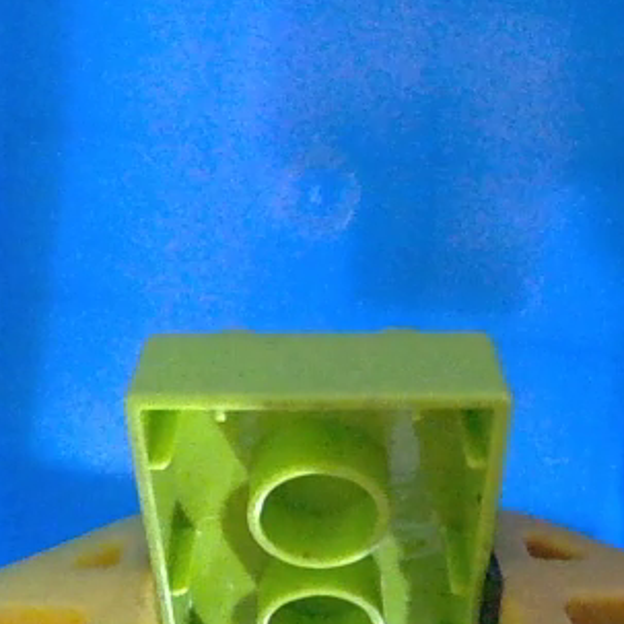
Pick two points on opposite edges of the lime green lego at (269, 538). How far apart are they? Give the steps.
Actual size ≈ 3.1 cm
Edge pixels: (149, 538), (491, 538)
Apparent size = 491 − 149 = 342 px
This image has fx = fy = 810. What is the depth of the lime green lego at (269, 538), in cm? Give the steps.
Depth = focal length × actual size / apparent size = 810 × 3.1 / 342 = 7.3 cm
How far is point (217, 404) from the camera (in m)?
0.066
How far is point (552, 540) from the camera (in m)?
0.080
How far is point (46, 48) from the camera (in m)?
0.152
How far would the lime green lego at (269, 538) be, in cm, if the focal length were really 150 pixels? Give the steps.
Depth = focal length × actual size / apparent size = 150 × 3.1 / 342 = 1.4 cm
